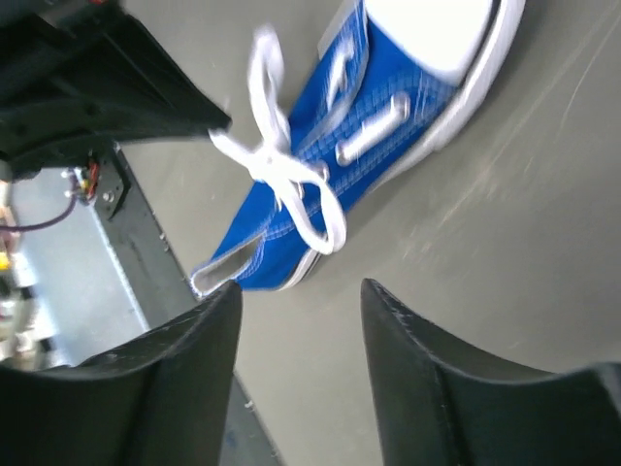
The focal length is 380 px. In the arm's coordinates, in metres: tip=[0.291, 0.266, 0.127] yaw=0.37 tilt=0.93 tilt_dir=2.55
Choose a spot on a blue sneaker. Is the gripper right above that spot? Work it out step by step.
Blue sneaker: pixel (404, 73)
Spot straight below the gripper: (412, 247)
Offset right in the picture ≈ 0.012 m (measured in the arm's xy plane; from this camera angle, the point appears left of the landing spot)
Offset up in the picture ≈ 0.092 m
Picture right, in the arm's axes = (cos(yaw), sin(yaw)) = (cos(0.37), sin(0.37)) = (0.932, 0.362)
Picture up, in the arm's axes = (-sin(yaw), cos(yaw)) = (-0.362, 0.932)
Move = offset right × picture right + offset up × picture up = 0.012 × (0.932, 0.362) + 0.092 × (-0.362, 0.932) = (-0.022, 0.090) m
Goal = tip + move = (0.291, 0.266) + (-0.022, 0.090) = (0.269, 0.356) m
Distance to move = √((-0.022)² + 0.090²) = 0.093 m
Lined up (within 0.02 m)? 0.093 ≥ 0.02, so no
